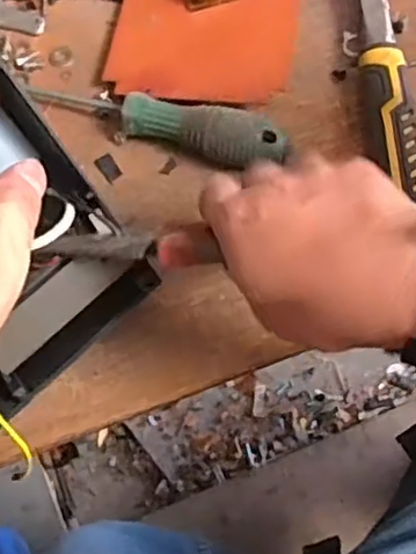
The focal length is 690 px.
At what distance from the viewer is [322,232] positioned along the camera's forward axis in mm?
276

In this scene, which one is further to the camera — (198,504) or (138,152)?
(198,504)

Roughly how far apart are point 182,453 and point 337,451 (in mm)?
239

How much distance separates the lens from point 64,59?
1.654 ft

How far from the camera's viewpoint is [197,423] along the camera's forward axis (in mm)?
1077

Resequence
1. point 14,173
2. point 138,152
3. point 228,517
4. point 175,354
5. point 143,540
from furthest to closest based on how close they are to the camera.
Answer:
point 228,517
point 143,540
point 138,152
point 175,354
point 14,173

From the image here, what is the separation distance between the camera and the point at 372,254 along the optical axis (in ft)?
0.860

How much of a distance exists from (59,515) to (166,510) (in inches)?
6.67

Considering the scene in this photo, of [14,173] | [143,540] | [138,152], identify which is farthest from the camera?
[143,540]

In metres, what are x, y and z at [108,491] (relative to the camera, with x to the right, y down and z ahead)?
(-0.151, 0.327, 1.054)

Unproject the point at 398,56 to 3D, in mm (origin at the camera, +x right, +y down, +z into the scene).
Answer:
(125, -144, 455)

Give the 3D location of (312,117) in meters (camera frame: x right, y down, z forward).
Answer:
(0.069, -0.105, 0.462)

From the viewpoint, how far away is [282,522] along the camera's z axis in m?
0.991

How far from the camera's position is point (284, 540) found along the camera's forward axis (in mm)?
978

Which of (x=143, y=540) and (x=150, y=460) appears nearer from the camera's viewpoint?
(x=143, y=540)

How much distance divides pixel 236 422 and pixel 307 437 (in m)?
0.112

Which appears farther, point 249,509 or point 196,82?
point 249,509

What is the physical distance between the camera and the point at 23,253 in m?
0.260

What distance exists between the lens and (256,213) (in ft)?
0.961

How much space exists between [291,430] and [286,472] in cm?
6.5

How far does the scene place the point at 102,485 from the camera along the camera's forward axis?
3.472 ft

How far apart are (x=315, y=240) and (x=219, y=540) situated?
31.29 inches

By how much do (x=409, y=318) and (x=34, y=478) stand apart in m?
0.926
